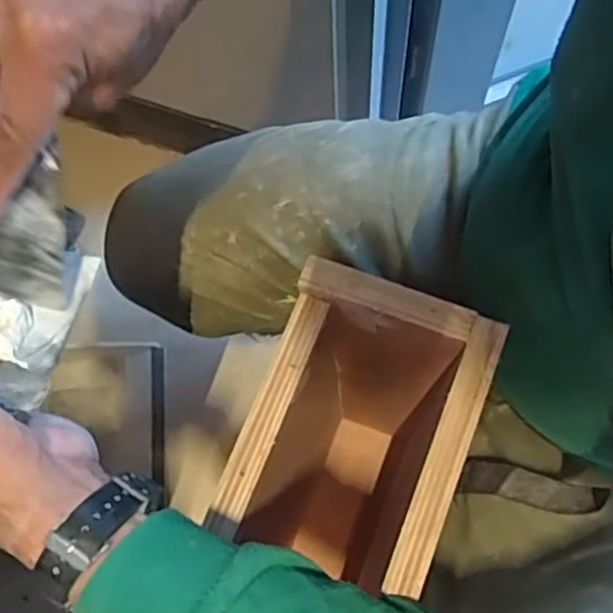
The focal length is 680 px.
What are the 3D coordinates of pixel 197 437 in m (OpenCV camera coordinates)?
(-0.133, 0.162, 0.846)

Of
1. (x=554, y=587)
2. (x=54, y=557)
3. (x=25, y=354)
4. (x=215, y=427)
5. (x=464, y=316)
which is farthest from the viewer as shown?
(x=215, y=427)

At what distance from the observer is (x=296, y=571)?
0.319 meters

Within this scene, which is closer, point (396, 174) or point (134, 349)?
point (396, 174)

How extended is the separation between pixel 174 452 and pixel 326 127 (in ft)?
1.465

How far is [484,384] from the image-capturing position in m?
0.370

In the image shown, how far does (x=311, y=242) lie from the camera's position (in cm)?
54.9

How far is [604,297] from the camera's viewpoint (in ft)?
1.021

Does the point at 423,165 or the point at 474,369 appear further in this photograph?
the point at 423,165

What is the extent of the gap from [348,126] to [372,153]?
4.8 centimetres

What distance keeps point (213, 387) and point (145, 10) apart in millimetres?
602

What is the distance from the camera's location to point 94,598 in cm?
28.7

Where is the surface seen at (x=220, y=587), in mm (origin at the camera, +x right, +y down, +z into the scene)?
(-36, 119, 287)

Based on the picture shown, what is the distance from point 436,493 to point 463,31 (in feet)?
2.761

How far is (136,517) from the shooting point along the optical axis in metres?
0.319

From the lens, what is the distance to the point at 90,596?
28.7 centimetres

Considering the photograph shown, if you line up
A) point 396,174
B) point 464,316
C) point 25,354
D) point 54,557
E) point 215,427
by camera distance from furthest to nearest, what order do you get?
1. point 215,427
2. point 396,174
3. point 464,316
4. point 25,354
5. point 54,557

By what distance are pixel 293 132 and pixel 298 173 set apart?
2.34 inches

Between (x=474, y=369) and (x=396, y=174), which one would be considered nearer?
(x=474, y=369)

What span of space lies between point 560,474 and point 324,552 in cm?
35.5

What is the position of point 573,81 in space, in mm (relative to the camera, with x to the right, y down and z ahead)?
(116, -97, 294)

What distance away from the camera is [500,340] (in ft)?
1.235

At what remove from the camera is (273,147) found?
582 millimetres
